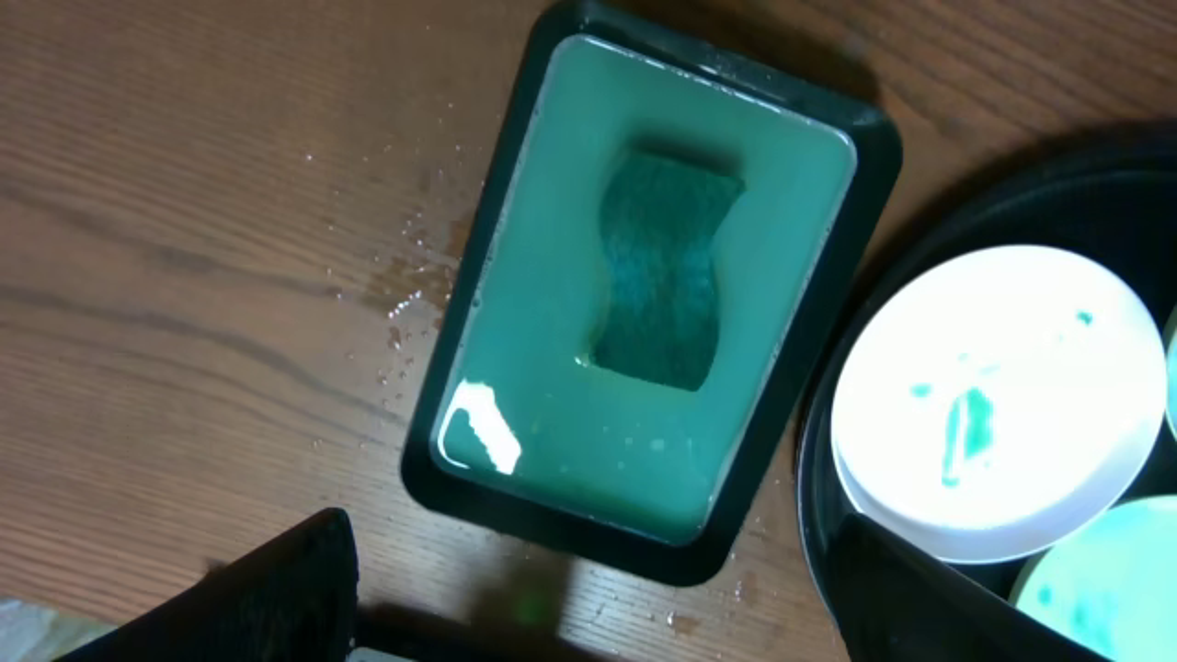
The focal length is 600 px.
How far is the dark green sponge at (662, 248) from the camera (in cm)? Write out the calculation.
True size ~ 11.5 cm
Opposite edges: (642, 378), (677, 161)
Size in pixels = sqrt((677 - 642)**2 + (378 - 161)**2) = 220 px
Depth = focal length * true size / size in pixels = 600 * 11.5 / 220 = 31.4 cm
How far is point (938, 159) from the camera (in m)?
0.322
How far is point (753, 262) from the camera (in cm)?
32.9
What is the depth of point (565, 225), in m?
0.326
